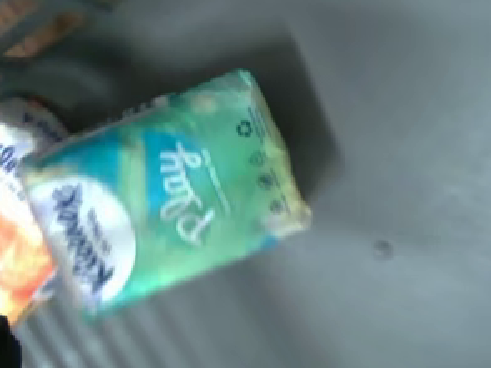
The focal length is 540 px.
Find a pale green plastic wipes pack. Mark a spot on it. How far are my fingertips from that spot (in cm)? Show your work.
Where the fingertips would meet: pixel (235, 347), depth ≈ 9.5 cm
Pale green plastic wipes pack: pixel (165, 195), depth ≈ 15.4 cm
Ahead = object depth - fingertip depth = 15.4 - 9.5 = 5.9 cm
Right of the fingertips ≈ -2.0 cm
Down from the fingertips ≈ -2.3 cm
Straight-line distance = sqrt(ahead^2 + right^2 + down^2) = sqrt(5.9^2 + (-2.0)^2 + (-2.3)^2) = 6.6 cm
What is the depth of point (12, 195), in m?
0.177
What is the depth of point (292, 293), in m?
0.194
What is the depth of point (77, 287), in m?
0.154
